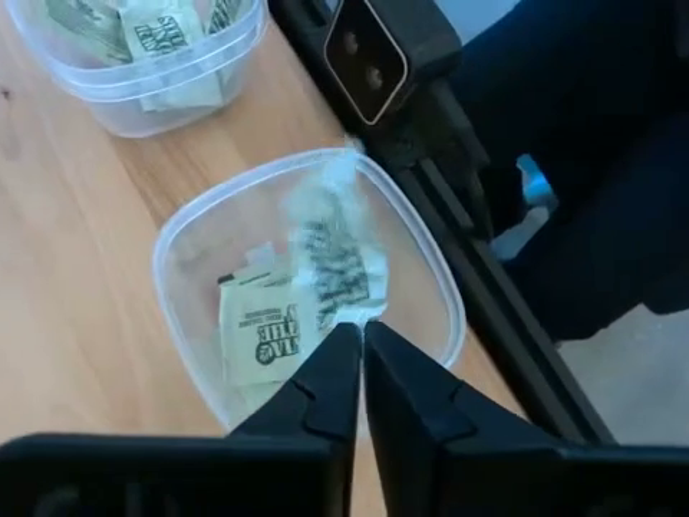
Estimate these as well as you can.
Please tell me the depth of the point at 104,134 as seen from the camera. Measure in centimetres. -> 19.4
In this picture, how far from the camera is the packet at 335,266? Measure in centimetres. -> 18.3
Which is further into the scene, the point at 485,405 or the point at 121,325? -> point at 121,325
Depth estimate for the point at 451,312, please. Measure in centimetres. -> 14.9
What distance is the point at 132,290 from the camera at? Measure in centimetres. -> 18.1
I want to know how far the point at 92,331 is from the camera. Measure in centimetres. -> 17.5
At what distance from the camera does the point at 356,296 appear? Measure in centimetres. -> 18.4
